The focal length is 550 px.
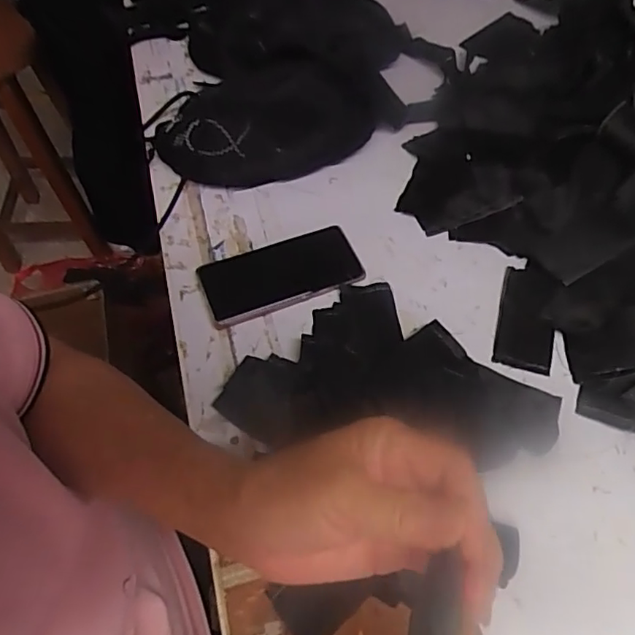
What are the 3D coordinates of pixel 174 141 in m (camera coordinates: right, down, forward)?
(-0.164, -0.202, 0.625)

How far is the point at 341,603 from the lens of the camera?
0.391 meters

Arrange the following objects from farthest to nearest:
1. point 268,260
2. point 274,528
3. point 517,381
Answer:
1. point 268,260
2. point 517,381
3. point 274,528

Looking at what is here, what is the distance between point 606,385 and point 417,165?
0.328 meters

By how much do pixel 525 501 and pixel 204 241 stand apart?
0.406 m

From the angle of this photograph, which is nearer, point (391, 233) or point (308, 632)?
point (308, 632)

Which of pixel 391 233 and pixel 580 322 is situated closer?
pixel 580 322

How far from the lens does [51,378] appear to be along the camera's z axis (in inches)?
13.05

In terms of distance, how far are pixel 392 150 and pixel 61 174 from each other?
3.040 ft

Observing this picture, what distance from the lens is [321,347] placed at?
1.645 ft

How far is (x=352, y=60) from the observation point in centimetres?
66.0

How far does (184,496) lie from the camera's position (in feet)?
0.855

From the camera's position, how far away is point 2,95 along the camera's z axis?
3.557ft

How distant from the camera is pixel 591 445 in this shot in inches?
19.16

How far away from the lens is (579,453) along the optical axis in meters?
0.483

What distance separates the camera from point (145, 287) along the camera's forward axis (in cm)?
140.7

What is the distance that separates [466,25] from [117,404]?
0.811 meters

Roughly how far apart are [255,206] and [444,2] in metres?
0.504

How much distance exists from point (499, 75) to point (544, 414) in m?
0.481

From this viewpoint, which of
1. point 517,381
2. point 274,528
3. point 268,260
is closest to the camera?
point 274,528

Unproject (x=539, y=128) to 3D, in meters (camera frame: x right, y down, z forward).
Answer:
(0.261, -0.223, 0.642)

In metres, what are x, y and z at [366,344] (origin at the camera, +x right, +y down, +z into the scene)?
(0.046, 0.025, 0.508)

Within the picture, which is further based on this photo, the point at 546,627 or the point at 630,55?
the point at 630,55
